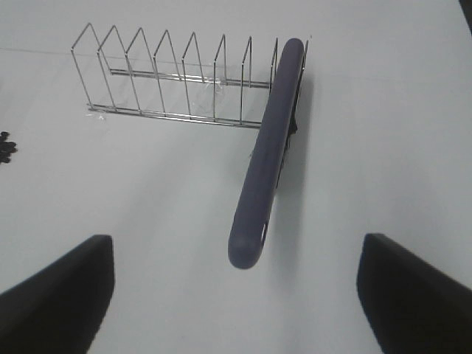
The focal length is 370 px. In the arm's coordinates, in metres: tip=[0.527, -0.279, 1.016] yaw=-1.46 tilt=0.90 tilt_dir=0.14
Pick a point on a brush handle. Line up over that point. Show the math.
Brush handle: pixel (269, 154)
Going straight down, the gripper lands at: (237, 342)
Error right in the image ≈ 0.030 m
Error up in the image ≈ 0.142 m
Image right, in the arm's axes = (cos(yaw), sin(yaw)) = (cos(-1.46), sin(-1.46)) = (0.111, -0.994)
Image up, in the arm's axes = (-sin(yaw), cos(yaw)) = (0.994, 0.111)
Move = error right · image right + error up · image up = 0.030 · (0.111, -0.994) + 0.142 · (0.994, 0.111) = (0.144, -0.014) m
Target = tip + move = (0.527, -0.279) + (0.144, -0.014) = (0.671, -0.293) m
Length of the move = √(0.144² + (-0.014)²) = 0.145 m
Lined up to begin with (within 0.02 m)? 0.145 ≥ 0.02, so no
